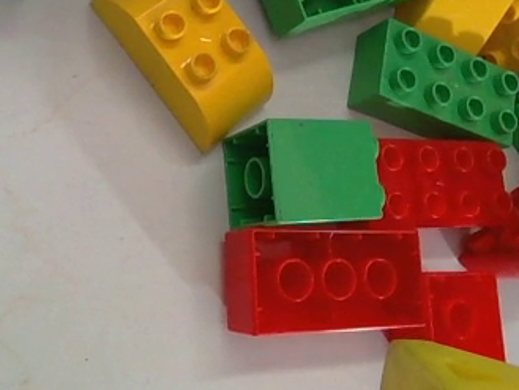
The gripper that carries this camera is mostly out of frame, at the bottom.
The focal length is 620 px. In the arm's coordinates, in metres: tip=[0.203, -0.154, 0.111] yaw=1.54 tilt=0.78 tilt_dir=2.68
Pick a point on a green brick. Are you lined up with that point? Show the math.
Green brick: pixel (414, 81)
Spot straight below the gripper: (54, 338)
Offset right in the picture ≈ 0.120 m
Offset up in the picture ≈ 0.086 m
Picture right, in the arm's axes = (cos(yaw), sin(yaw)) = (cos(1.54), sin(1.54)) = (0.031, 1.000)
Picture up, in the arm's axes = (-sin(yaw), cos(yaw)) = (-1.000, 0.031)
Move = offset right × picture right + offset up × picture up = 0.120 × (0.031, 1.000) + 0.086 × (-1.000, 0.031) = (-0.082, 0.123) m
Goal = tip + move = (0.203, -0.154) + (-0.082, 0.123) = (0.121, -0.031) m
Length of the move = √((-0.082)² + 0.123²) = 0.148 m
Lined up (within 0.02 m)? 0.148 ≥ 0.02, so no
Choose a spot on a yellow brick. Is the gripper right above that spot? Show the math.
Yellow brick: pixel (168, 13)
Spot straight below the gripper: (54, 338)
Offset right in the picture ≈ 0.026 m
Offset up in the picture ≈ 0.097 m
Picture right, in the arm's axes = (cos(yaw), sin(yaw)) = (cos(1.54), sin(1.54)) = (0.031, 1.000)
Picture up, in the arm's axes = (-sin(yaw), cos(yaw)) = (-1.000, 0.031)
Move = offset right × picture right + offset up × picture up = 0.026 × (0.031, 1.000) + 0.097 × (-1.000, 0.031) = (-0.096, 0.029) m
Goal = tip + move = (0.203, -0.154) + (-0.096, 0.029) = (0.107, -0.125) m
Length of the move = √((-0.096)² + 0.029²) = 0.100 m
Lined up (within 0.02 m)? 0.100 ≥ 0.02, so no
